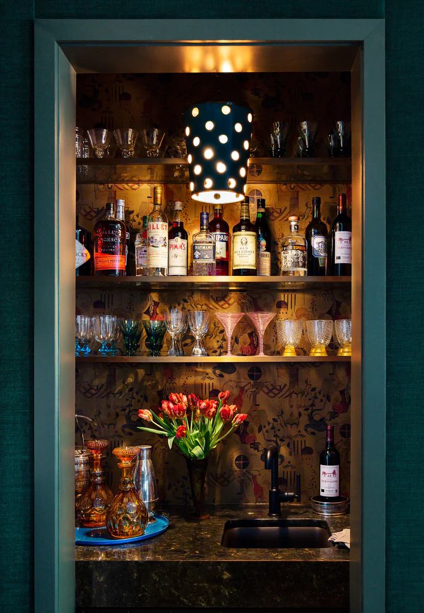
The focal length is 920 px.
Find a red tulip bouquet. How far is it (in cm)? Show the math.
Location: (195, 431)
Edges: (190, 393), (203, 517)
Apparent span = √((203 − 190)² + (517 − 393)²) = 125 px
Actual span ≈ 43.6 cm
Distance from the camera = focal length × actual span ÷ apparent span = 920 × 43.6 ÷ 125 = 320.9 cm
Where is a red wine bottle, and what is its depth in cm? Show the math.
Location: (341, 240)
Edges: (341, 276), (342, 194)
Apparent span = √((342 − 341)² + (276 − 194)²) = 82 px
Actual span ≈ 29.2 cm
Distance from the camera = focal length × actual span ÷ apparent span = 920 × 29.2 ÷ 82 = 327.6 cm
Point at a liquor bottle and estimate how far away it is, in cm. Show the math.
Location: (157, 237)
Edges: (156, 185), (157, 276)
Apparent span = √((157 − 156)² + (276 − 185)²) = 91 px
Actual span ≈ 32.1 cm
Distance from the camera = focal length × actual span ÷ apparent span = 920 × 32.1 ÷ 91 = 324.5 cm
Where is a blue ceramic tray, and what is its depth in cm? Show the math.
Location: (109, 540)
Edges: (75, 540), (167, 527)
Apparent span = √((167 − 75)² + (540 − 527)²) = 93 px
Actual span ≈ 30.6 cm
Distance from the camera = focal length × actual span ÷ apparent span = 920 × 30.6 ÷ 93 = 302.7 cm
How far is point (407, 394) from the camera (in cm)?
245.3
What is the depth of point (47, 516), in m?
2.428
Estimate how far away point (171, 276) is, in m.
3.245
